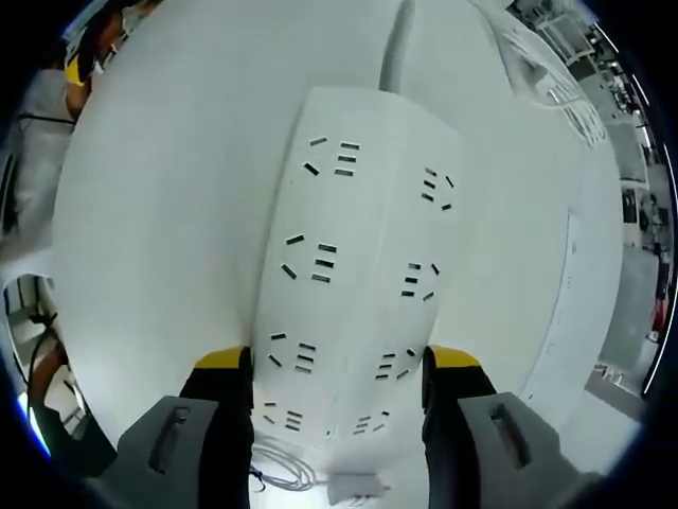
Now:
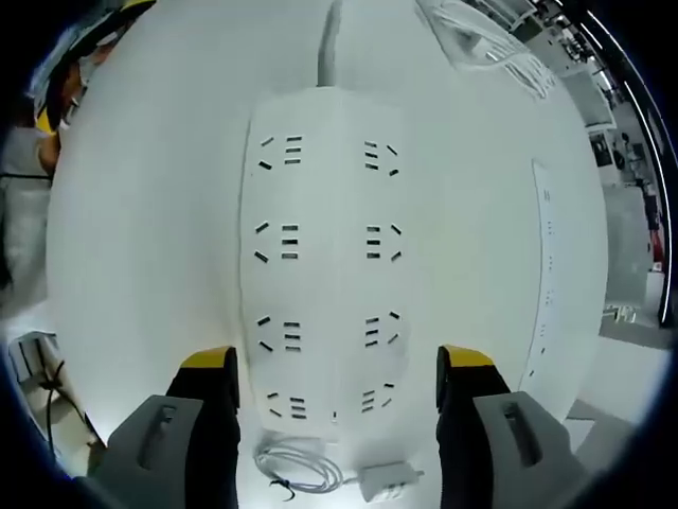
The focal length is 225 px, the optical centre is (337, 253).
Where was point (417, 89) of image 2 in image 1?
[480, 115]
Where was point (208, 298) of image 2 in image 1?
[220, 294]
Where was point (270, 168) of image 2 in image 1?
[317, 173]
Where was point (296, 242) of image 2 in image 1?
[331, 265]
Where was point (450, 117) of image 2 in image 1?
[506, 152]
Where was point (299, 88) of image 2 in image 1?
[360, 86]
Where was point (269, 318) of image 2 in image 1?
[285, 335]
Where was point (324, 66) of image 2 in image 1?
[389, 69]
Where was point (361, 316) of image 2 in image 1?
[379, 351]
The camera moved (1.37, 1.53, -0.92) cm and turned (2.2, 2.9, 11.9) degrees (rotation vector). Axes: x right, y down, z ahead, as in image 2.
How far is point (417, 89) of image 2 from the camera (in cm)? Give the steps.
Match in image 1: (480, 115)
Lens distortion: too large to triangulate
Depth by eye ≈ 14.7 cm
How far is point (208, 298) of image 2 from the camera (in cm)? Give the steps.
Match in image 1: (220, 294)
Lens distortion: too large to triangulate
Depth by eye ≈ 12.7 cm
